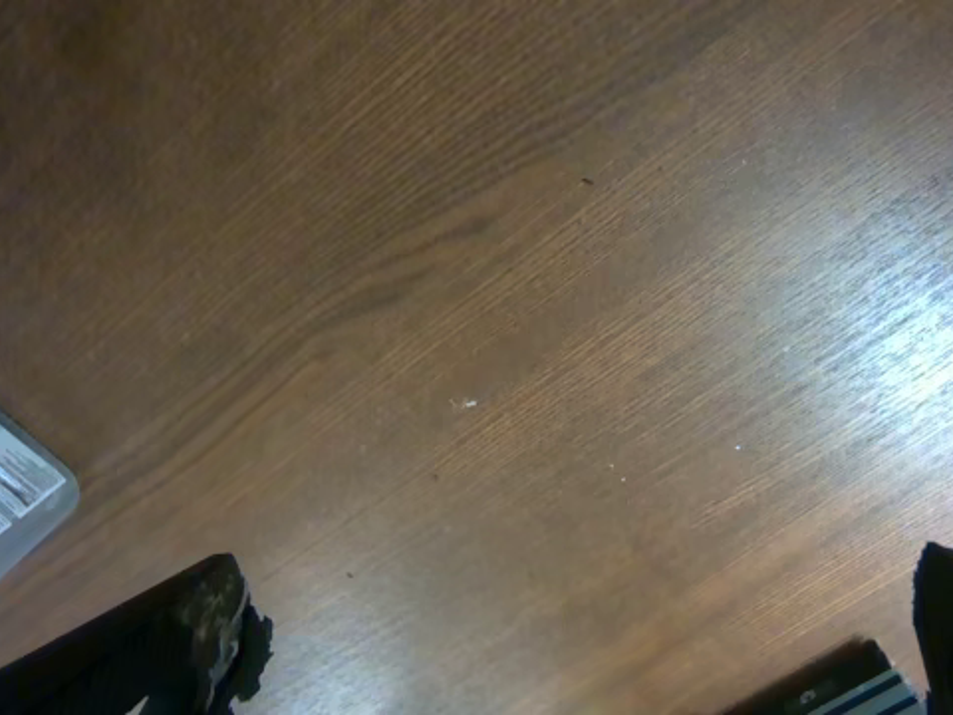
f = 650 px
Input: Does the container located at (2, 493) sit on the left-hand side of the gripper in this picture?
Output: Yes.
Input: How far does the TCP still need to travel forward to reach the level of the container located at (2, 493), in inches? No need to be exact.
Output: About 6 inches.
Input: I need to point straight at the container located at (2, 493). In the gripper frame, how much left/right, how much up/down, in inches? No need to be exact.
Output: Left: 10 inches; down: 4 inches.
